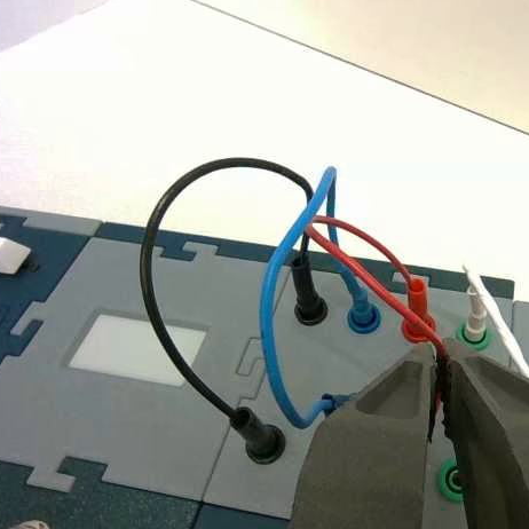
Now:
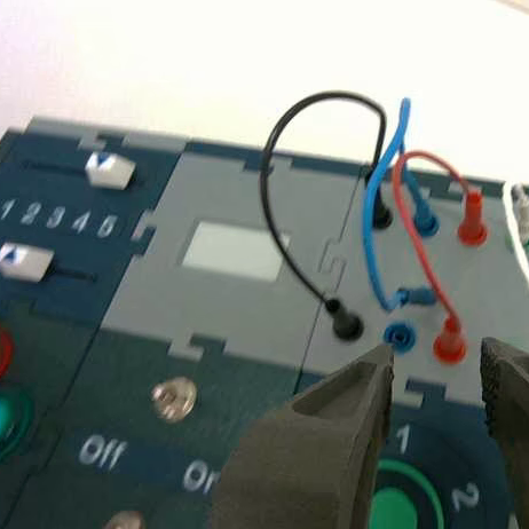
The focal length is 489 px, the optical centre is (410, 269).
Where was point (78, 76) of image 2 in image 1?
[6, 161]
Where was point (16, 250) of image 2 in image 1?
out of view
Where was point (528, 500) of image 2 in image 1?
on the gripper
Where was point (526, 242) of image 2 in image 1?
[479, 338]
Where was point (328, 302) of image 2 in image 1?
[234, 415]
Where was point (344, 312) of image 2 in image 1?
[256, 426]
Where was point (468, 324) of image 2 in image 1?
hidden
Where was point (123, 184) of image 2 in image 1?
[11, 269]
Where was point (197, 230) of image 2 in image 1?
[94, 325]
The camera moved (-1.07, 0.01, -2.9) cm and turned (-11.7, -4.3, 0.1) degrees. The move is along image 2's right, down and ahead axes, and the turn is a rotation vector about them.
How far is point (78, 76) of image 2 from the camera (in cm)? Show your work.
In image 1: (6, 161)
Lens distortion: too large to triangulate
Depth by eye ≈ 41.0 cm
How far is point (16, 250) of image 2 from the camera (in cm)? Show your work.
In image 1: out of view, so can't triangulate
Depth by eye ≈ 22.3 cm
